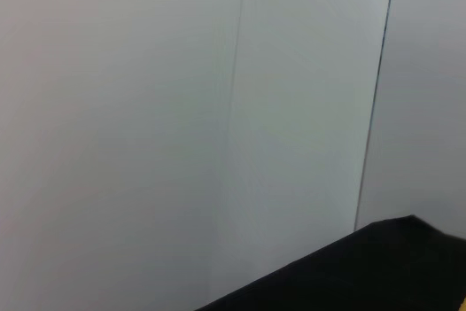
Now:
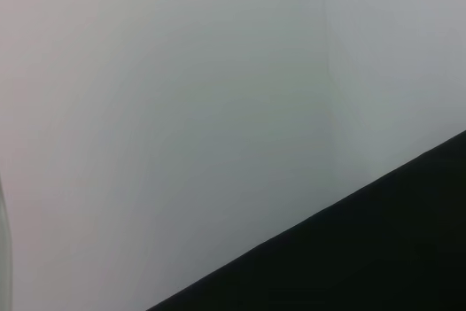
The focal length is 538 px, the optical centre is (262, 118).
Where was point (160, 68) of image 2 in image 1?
[75, 169]
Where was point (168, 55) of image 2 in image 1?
[85, 158]
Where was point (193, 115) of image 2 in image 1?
[95, 215]
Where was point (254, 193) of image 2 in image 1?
[137, 293]
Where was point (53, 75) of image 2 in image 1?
out of view
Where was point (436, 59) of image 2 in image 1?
[314, 181]
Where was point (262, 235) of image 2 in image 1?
out of view
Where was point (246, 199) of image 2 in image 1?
[128, 299]
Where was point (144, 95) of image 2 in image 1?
[55, 193]
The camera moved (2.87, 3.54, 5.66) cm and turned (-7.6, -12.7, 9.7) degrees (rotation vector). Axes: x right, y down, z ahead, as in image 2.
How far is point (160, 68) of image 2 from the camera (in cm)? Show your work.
Same point in image 1: (75, 169)
Lens distortion: small
Without the rotation = (75, 169) rotated by (7.6, 12.7, -9.7) degrees = (206, 116)
Disparity in y = 116 − 68 = 48 px
Pixels from centre = 116 − 118 = -2 px
Depth = (focal length × move down − pixels from centre × move ahead) ÷ disparity = (538 × 3.54 − (-2) × 5.66) ÷ 48 = (1904.52 − (-11.32)) ÷ 48 = 1915.84 ÷ 48 = 39.9 cm
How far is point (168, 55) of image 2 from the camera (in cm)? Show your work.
Same point in image 1: (85, 158)
Lens distortion: small
Without the rotation = (85, 158) rotated by (7.6, 12.7, -9.7) degrees = (213, 104)
Disparity in y = 104 − 55 = 49 px
Pixels from centre = 104 − 118 = -14 px
Depth = (focal length × move down − pixels from centre × move ahead) ÷ disparity = (538 × 3.54 − (-14) × 5.66) ÷ 49 = (1904.52 − (-79.24)) ÷ 49 = 1983.76 ÷ 49 = 40.5 cm
